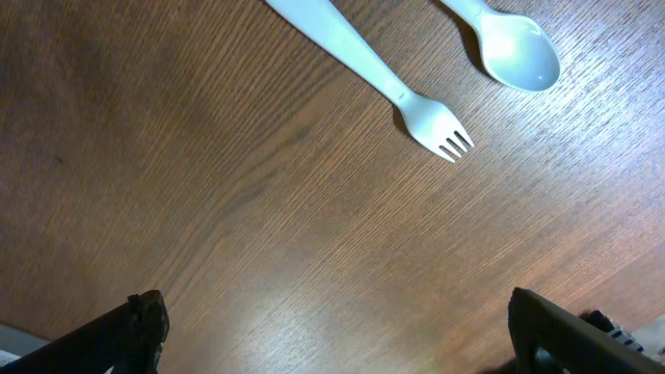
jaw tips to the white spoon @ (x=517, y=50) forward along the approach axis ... 5.1 in.
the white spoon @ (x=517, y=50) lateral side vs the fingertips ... Right.
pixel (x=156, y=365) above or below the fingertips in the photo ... Below.
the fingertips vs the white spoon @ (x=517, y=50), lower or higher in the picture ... Lower.
